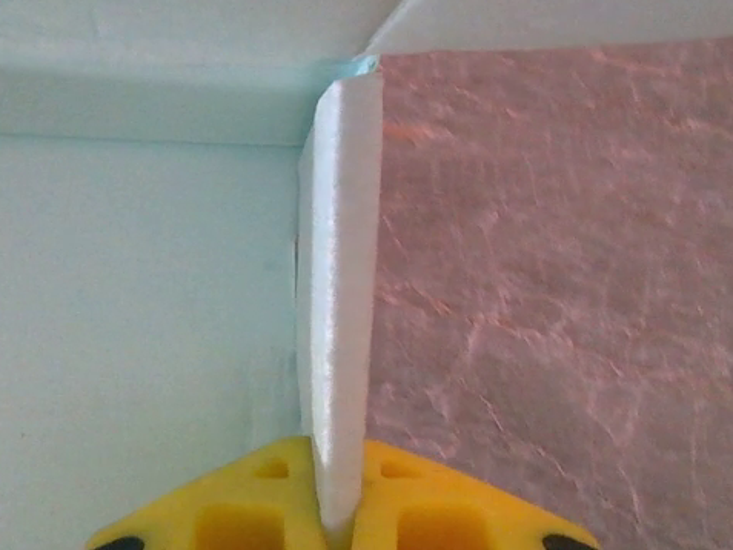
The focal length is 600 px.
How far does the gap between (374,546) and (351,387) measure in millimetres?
16

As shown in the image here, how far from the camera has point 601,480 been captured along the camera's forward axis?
0.237 metres

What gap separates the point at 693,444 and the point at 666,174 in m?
0.138

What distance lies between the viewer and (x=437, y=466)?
0.082 metres

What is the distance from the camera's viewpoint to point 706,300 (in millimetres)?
274

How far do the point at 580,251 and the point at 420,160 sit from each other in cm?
9.2

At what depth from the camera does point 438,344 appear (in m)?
0.265

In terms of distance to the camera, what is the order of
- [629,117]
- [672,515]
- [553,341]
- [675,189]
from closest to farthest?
[672,515]
[553,341]
[675,189]
[629,117]

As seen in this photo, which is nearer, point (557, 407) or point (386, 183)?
point (557, 407)

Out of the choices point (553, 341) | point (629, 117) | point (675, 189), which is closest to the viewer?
point (553, 341)

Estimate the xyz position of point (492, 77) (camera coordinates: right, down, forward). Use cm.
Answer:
(7.3, -11.5, 34.7)

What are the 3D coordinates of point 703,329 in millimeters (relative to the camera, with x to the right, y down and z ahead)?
(146, 23, 267)

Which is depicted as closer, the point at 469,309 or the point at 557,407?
the point at 557,407

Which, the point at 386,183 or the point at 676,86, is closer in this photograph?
the point at 386,183

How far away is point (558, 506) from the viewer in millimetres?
232

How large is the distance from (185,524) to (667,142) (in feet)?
1.069

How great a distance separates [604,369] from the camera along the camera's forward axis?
259 mm

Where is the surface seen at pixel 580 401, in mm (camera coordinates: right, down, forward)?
(87, 52, 252)

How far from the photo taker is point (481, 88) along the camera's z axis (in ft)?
1.123

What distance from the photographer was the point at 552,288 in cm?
27.8

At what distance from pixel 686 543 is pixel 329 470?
0.693ft

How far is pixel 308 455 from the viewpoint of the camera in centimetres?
8.5

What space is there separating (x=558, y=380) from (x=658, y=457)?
46 mm
